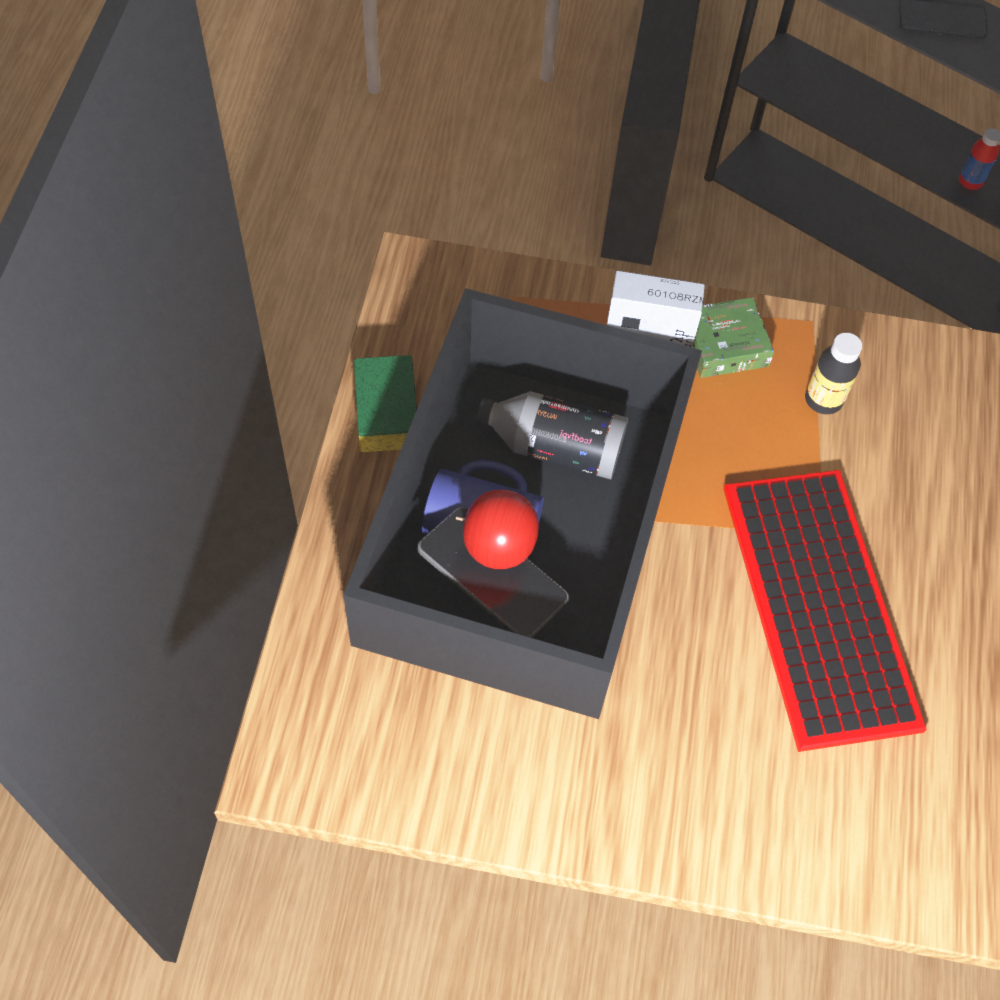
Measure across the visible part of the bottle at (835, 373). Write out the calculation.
True size ~ 4.2 cm
Edge pixels: (817, 365), (853, 381)
Size in the image = sqrt((853 - 817)**2 + (381 - 365)**2) = 39 px
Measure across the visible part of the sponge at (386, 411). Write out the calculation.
True size ~ 10.5 cm
Edge pixels: (383, 357), (389, 449)
Size in the image = sqrt((389 - 383)**2 + (449 - 357)**2) = 92 px
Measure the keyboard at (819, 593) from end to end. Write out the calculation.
True size ~ 29.9 cm
Edge pixels: (786, 476), (862, 741)
Size in the image = sqrt((862 - 786)**2 + (741 - 476)**2) = 276 px
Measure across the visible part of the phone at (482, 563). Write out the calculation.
True size ~ 14.7 cm
Edge pixels: (437, 525), (549, 620)
Size in the image = sqrt((549 - 437)**2 + (620 - 525)**2) = 147 px
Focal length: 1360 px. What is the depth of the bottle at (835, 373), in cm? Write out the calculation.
Distance from the camera = focal length * true size / size in the image = 1360 * 4.2 / 39 = 146.5 cm
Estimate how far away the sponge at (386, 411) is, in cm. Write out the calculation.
Distance from the camera = focal length * true size / size in the image = 1360 * 10.5 / 92 = 155.2 cm
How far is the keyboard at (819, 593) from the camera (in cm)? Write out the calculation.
Distance from the camera = focal length * true size / size in the image = 1360 * 29.9 / 276 = 147.3 cm
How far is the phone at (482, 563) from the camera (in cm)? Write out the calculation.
Distance from the camera = focal length * true size / size in the image = 1360 * 14.7 / 147 = 136.0 cm
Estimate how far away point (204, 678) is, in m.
1.920
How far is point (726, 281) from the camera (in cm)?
273.3
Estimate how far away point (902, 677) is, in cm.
136.3
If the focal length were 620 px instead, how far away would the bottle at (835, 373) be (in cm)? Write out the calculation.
Distance from the camera = focal length * true size / size in the image = 620 * 4.2 / 39 = 66.8 cm
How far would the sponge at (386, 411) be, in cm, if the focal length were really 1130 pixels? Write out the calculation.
Distance from the camera = focal length * true size / size in the image = 1130 * 10.5 / 92 = 129.0 cm
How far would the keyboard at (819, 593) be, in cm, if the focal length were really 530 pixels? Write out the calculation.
Distance from the camera = focal length * true size / size in the image = 530 * 29.9 / 276 = 57.4 cm
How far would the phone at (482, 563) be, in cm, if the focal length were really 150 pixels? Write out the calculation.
Distance from the camera = focal length * true size / size in the image = 150 * 14.7 / 147 = 15.0 cm
